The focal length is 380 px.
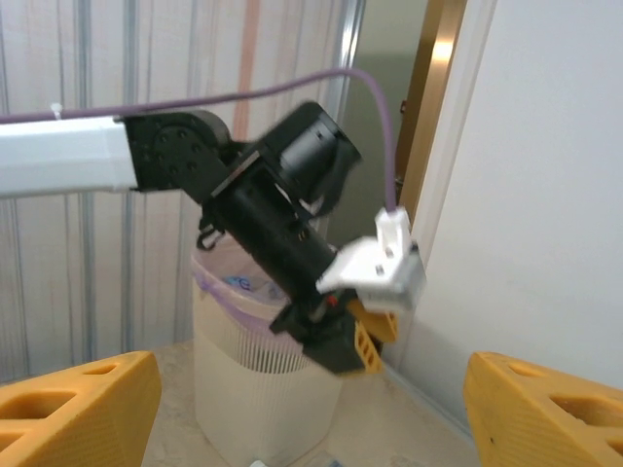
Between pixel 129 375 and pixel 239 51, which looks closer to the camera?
pixel 129 375

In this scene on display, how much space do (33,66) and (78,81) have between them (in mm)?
62

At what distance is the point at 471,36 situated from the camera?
29.06 inches

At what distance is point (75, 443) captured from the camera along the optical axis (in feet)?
0.21

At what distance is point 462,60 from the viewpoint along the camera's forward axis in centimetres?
75.8

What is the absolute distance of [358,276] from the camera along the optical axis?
0.28 m

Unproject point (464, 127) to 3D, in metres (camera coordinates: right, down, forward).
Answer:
(0.315, -0.209, 0.772)

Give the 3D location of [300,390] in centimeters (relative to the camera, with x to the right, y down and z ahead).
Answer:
(-1.2, 22.2, 53.2)

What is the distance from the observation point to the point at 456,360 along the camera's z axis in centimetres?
81.8

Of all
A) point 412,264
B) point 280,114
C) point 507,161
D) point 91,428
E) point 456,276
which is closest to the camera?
point 91,428

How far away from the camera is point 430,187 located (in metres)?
0.85

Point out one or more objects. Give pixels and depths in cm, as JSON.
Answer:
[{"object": "bin", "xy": [244, 389], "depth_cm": 51.0}]

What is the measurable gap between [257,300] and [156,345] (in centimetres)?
55.9

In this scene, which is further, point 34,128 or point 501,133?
point 501,133

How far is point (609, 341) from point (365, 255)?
0.54m

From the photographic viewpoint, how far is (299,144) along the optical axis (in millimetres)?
291

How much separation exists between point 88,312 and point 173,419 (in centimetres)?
30.4

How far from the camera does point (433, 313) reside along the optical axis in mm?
862
